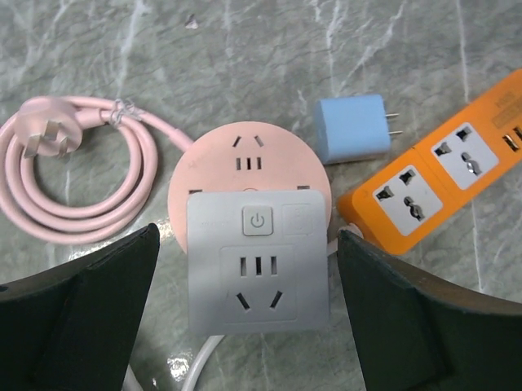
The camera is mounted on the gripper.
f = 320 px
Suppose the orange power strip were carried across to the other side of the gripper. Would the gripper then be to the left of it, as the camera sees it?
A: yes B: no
B

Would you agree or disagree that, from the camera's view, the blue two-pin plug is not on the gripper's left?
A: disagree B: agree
B

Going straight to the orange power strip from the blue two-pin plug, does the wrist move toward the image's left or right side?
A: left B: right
B

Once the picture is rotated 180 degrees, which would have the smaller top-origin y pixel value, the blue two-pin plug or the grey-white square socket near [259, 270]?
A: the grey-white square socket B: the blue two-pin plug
A

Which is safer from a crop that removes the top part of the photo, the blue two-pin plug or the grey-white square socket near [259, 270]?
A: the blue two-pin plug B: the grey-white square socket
B

